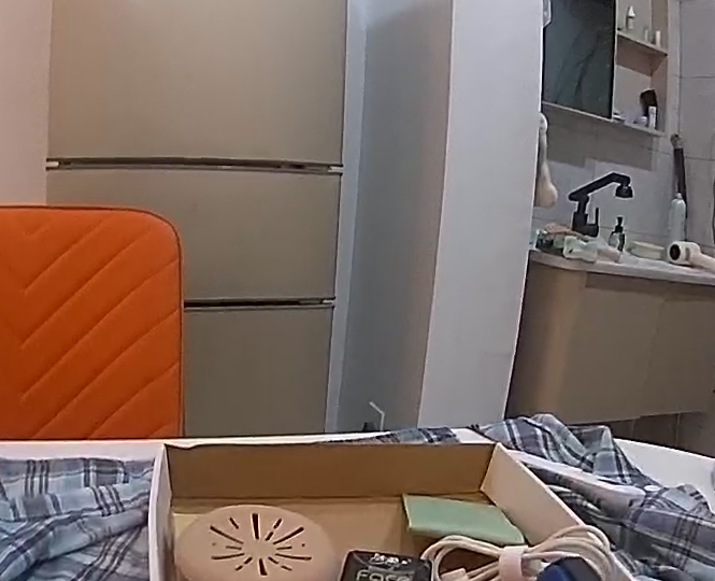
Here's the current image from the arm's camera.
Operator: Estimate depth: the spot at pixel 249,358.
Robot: 119.5 cm
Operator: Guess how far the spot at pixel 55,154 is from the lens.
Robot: 100.4 cm
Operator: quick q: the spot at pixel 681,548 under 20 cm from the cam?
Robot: No
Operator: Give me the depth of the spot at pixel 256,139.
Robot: 113.0 cm
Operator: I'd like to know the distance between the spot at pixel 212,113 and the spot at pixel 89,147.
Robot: 21.7 cm
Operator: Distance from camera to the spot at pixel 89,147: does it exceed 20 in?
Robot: Yes
